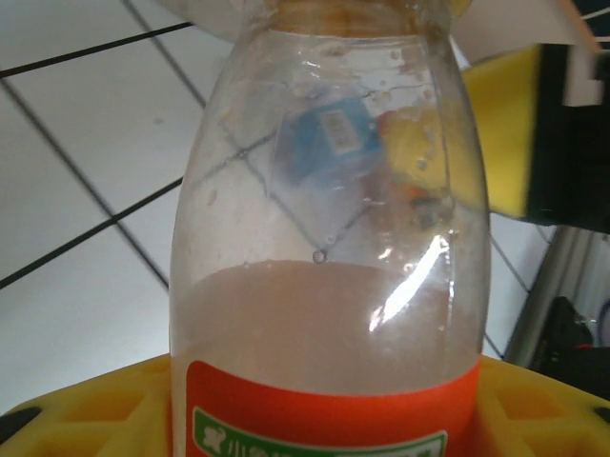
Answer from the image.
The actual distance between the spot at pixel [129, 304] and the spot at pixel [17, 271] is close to 0.055 m.
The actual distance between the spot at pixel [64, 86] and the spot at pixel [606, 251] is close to 0.703 m.
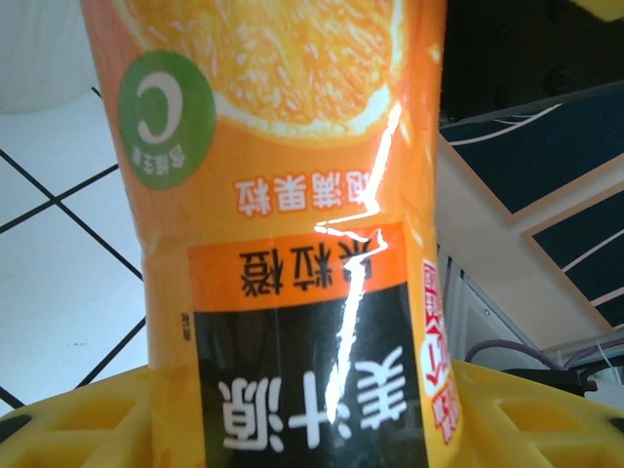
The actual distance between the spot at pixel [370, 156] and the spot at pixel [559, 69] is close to 0.056 m.
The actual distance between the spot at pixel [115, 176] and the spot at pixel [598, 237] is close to 0.568 m.
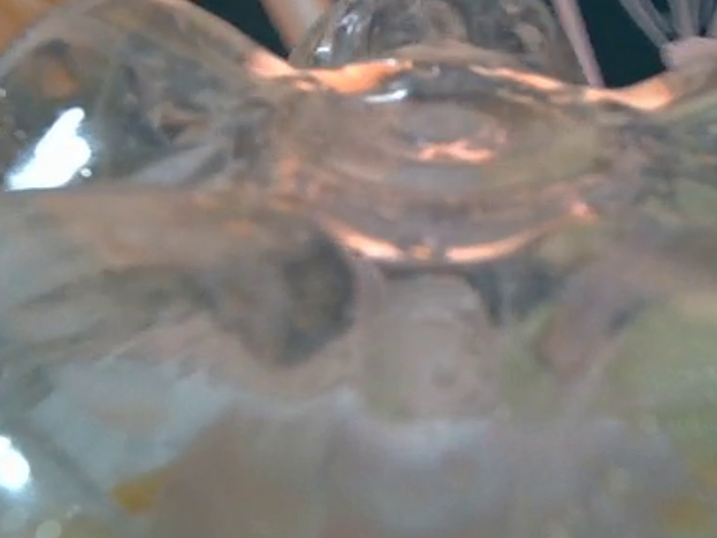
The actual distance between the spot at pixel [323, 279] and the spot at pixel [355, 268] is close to 0.007 m.
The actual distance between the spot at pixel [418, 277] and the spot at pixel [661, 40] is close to 0.297 m.
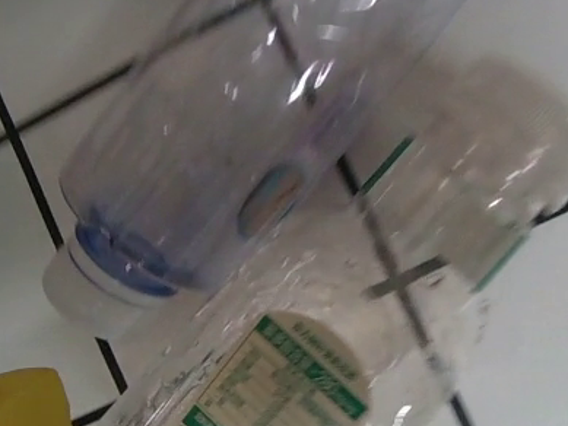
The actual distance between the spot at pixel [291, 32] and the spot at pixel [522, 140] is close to 0.078 m.
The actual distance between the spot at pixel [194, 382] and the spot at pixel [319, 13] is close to 0.114 m.
